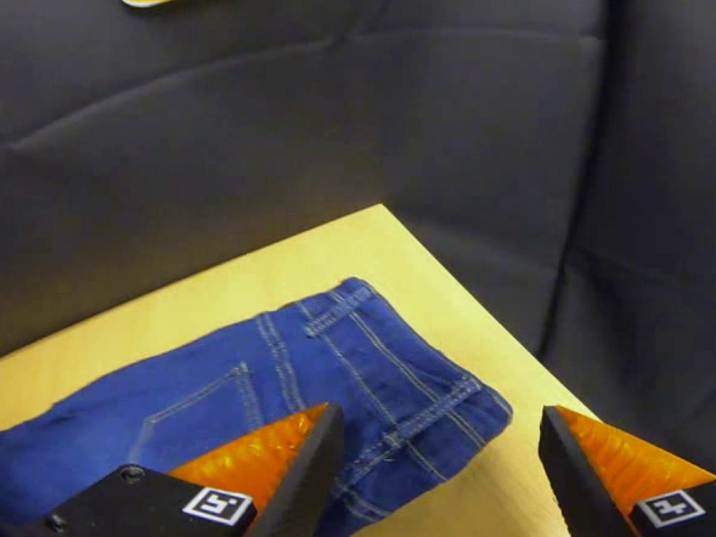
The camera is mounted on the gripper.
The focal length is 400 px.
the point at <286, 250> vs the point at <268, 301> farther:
point at <286, 250>
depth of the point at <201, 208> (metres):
0.364
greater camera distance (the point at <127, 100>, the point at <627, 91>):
point at <627, 91>
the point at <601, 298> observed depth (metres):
0.431
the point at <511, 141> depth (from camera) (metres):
0.390
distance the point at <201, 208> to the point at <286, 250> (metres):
0.103
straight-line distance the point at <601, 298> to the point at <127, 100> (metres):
0.580
